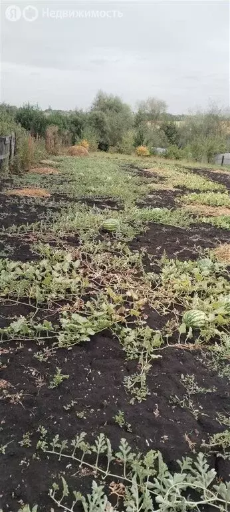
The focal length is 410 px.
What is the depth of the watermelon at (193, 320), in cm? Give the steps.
Edges: (182, 319), (208, 319)
Physical size ≈ 21.0 cm
Apparent size = 208 - 182 = 26 px
Distance from the camera = focal length · physical size / apparent size = 410 · 21.0 / 26 = 331.2 cm
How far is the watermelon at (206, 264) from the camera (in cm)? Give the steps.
Edges: (198, 264), (213, 264)
Physical size ≈ 17.0 cm
Apparent size = 213 - 198 = 15 px
Distance from the camera = focal length · physical size / apparent size = 410 · 17.0 / 15 = 464.7 cm
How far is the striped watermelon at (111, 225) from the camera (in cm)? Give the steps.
Edges: (101, 225), (119, 225)
Physical size ≈ 24.4 cm
Apparent size = 119 - 101 = 18 px
Distance from the camera = focal length · physical size / apparent size = 410 · 24.4 / 18 = 555.8 cm
